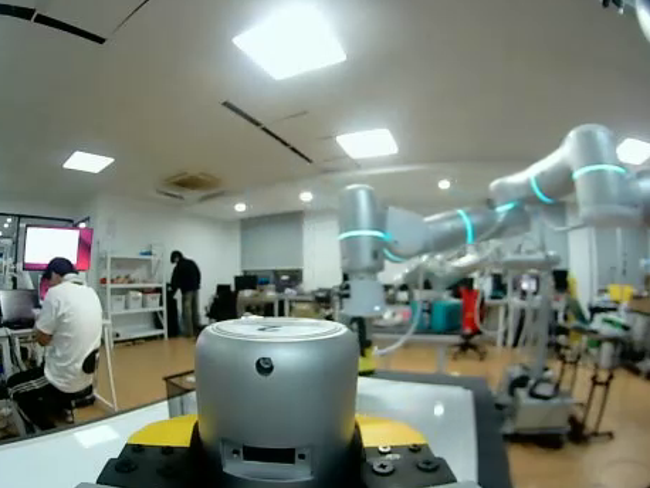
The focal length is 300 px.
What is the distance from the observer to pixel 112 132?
2492mm

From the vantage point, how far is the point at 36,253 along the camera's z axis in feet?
4.770

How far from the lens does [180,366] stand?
3.029 meters

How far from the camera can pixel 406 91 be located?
236.6 cm

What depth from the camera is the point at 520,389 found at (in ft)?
5.234

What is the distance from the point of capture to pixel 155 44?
1.536 m

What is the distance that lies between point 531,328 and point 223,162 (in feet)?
12.581

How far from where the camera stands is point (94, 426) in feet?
1.079

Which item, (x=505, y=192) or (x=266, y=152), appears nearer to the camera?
(x=505, y=192)

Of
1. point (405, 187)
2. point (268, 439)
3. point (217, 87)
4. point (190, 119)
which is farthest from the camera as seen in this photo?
point (405, 187)

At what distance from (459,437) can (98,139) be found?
12.373ft

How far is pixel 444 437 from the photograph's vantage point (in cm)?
40.3

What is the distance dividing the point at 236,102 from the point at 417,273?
2.123 m

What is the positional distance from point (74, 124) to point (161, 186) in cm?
225.3

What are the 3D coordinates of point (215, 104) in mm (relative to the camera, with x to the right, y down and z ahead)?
(-956, -1336, 2450)

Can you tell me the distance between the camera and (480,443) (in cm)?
36.8

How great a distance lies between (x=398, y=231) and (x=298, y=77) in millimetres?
2074

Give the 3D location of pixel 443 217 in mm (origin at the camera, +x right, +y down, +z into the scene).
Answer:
(294, -71, 705)

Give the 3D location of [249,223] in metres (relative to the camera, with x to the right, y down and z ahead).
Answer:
(-1.569, -0.449, 6.150)

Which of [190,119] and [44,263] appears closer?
[44,263]

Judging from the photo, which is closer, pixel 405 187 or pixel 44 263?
pixel 44 263

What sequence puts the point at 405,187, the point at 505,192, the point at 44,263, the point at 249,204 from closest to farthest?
the point at 505,192 → the point at 44,263 → the point at 405,187 → the point at 249,204

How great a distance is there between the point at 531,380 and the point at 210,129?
12.081 ft
